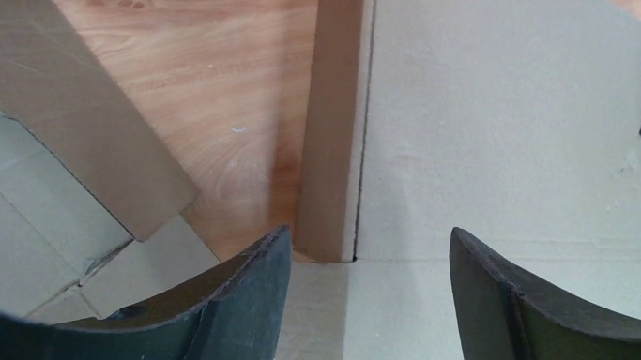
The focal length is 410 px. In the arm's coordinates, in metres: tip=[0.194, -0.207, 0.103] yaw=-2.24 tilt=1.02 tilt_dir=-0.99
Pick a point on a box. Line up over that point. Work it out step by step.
Box: at (85, 244)
Going straight down, the gripper lands at: (325, 227)
Offset right in the picture ≈ -0.098 m
Offset up in the picture ≈ -0.010 m
Picture right, in the arm's axes = (cos(yaw), sin(yaw)) = (cos(-2.24), sin(-2.24)) = (-0.620, -0.784)
Picture up, in the arm's axes = (-sin(yaw), cos(yaw)) = (0.784, -0.620)
Move = offset right * picture right + offset up * picture up = -0.098 * (-0.620, -0.784) + (-0.010) * (0.784, -0.620) = (0.053, 0.083) m
Target = tip + move = (0.194, -0.207) + (0.053, 0.083) = (0.247, -0.124) m
Distance to move = sqrt(0.053^2 + 0.083^2) = 0.098 m
Already lined up (within 0.02 m)? 0.098 >= 0.02, so no
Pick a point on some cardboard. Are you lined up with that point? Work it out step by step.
Cardboard: at (483, 83)
Going straight down, the gripper lands at: (325, 227)
Offset right in the picture ≈ 0.087 m
Offset up in the picture ≈ 0.079 m
Picture right, in the arm's axes = (cos(yaw), sin(yaw)) = (cos(-2.24), sin(-2.24)) = (-0.620, -0.784)
Picture up, in the arm's axes = (-sin(yaw), cos(yaw)) = (0.784, -0.620)
Move = offset right * picture right + offset up * picture up = 0.087 * (-0.620, -0.784) + 0.079 * (0.784, -0.620) = (0.008, -0.117) m
Target = tip + move = (0.194, -0.207) + (0.008, -0.117) = (0.202, -0.324) m
Distance to move = sqrt(0.008^2 + (-0.117)^2) = 0.117 m
Lined up (within 0.02 m)? 0.117 >= 0.02, so no
